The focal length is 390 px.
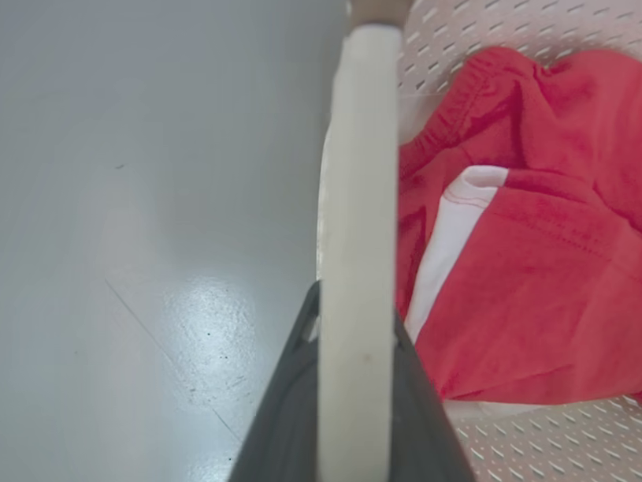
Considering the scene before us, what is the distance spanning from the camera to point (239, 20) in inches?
7.82

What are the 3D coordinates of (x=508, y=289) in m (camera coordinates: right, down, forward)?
(0.081, 0.021, 0.159)

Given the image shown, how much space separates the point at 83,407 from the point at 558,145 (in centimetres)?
26.2

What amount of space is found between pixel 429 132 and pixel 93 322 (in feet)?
0.629

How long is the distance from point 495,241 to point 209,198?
143mm

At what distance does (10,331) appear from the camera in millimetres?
202

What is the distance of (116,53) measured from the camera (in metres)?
0.198

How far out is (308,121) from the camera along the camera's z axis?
20.0 centimetres

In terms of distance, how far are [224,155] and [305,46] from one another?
70 mm

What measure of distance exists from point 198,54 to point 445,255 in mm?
159

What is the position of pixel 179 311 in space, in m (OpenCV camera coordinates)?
(-0.073, 0.037, 0.206)

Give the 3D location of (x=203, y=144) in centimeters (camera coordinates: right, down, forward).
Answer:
(-6.1, -5.0, 20.4)

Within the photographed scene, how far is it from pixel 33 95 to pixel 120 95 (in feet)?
0.136

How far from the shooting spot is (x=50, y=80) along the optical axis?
0.197 meters

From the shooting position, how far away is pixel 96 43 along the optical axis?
196 millimetres

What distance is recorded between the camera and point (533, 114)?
0.505 ft

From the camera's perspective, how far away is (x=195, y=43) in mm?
199

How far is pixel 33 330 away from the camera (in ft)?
0.667
